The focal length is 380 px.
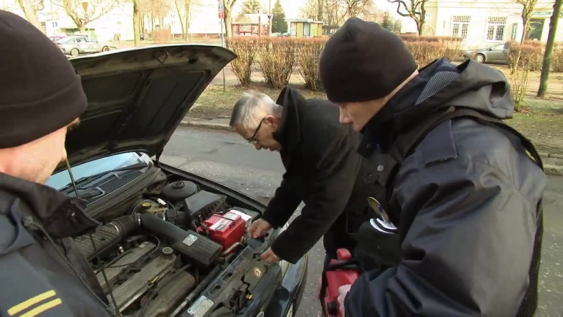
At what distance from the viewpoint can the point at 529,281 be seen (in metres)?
1.08

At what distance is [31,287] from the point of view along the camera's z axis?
812 mm

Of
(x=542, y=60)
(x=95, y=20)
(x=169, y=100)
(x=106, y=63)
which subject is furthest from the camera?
(x=95, y=20)

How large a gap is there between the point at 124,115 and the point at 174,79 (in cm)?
41

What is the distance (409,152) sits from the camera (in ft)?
3.93

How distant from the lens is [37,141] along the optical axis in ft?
3.34

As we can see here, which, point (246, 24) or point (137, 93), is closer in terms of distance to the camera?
point (137, 93)

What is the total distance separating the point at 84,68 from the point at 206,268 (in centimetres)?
122

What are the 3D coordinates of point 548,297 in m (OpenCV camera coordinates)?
(2.04, 1.06, 2.91)

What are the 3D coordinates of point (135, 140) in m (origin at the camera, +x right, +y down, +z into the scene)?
(-1.09, -0.14, 2.87)

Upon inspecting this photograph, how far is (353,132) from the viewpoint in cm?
219

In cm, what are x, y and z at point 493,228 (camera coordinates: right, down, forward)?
(51, 17, 92)

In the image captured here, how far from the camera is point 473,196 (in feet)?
3.10

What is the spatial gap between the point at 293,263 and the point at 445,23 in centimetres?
3662

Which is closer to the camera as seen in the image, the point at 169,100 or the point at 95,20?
the point at 169,100

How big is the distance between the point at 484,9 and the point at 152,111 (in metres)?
37.1

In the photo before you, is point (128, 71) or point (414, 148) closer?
point (414, 148)

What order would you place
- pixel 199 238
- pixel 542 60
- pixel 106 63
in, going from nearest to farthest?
pixel 106 63, pixel 199 238, pixel 542 60

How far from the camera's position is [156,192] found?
2863mm

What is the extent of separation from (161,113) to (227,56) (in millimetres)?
671

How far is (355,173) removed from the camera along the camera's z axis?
7.27 ft

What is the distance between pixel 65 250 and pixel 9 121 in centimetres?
45

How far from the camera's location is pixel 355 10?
24.4 meters
